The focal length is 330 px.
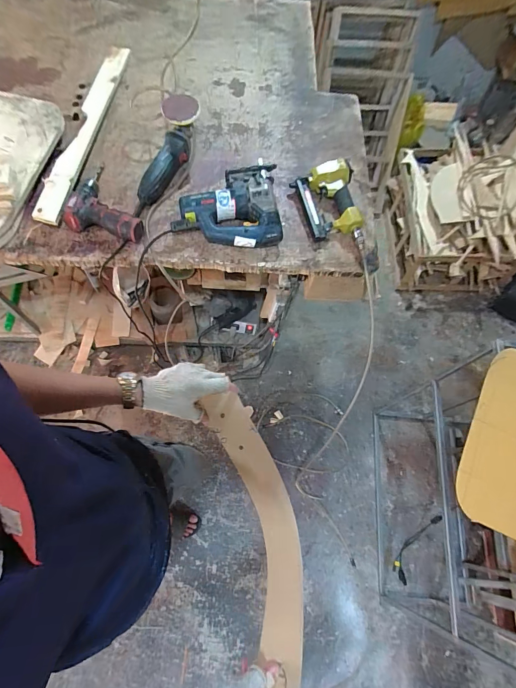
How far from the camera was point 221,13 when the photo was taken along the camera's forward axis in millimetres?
1249

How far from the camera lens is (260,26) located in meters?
1.221

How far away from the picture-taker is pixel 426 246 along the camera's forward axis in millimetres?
1622

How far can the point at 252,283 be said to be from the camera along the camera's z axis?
3.597 feet

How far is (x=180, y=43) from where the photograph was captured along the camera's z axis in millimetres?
1164

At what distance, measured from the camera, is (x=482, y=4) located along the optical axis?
5.115 feet

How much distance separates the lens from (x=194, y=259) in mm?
871

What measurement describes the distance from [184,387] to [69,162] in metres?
0.752

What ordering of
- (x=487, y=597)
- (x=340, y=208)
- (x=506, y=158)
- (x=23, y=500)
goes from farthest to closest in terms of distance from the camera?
(x=506, y=158) > (x=487, y=597) > (x=340, y=208) > (x=23, y=500)

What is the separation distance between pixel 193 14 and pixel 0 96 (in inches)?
24.24

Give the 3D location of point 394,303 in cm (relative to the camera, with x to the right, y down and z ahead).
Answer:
(63.0, -14.9, 169.7)

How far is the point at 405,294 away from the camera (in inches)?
67.24

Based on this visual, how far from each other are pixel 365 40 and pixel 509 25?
0.527 m

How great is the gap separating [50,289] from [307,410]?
118.5cm

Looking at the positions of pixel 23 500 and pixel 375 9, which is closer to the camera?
pixel 23 500

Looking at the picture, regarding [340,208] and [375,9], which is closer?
[340,208]

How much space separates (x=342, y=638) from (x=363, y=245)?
1325mm

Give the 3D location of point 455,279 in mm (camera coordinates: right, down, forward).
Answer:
(878, -246, 1668)

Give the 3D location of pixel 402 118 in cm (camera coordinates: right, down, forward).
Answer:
(59.9, -91.0, 170.6)

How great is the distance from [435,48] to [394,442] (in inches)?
64.19

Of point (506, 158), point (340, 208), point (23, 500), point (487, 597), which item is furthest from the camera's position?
point (506, 158)

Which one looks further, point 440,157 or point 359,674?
point 440,157

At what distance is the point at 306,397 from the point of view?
4.838 ft
